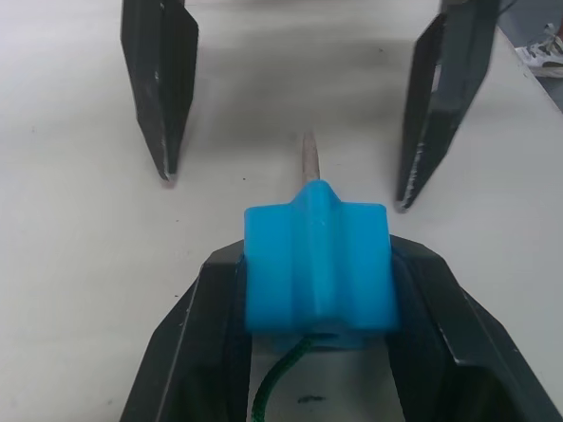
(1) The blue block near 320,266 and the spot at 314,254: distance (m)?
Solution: About 0.003 m
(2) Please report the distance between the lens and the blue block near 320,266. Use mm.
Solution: About 70 mm
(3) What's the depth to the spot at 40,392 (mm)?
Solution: About 82 mm
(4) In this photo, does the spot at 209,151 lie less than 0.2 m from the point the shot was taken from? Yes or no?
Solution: Yes
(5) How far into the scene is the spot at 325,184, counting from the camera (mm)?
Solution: About 78 mm
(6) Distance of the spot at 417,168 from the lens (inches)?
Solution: About 3.9 in
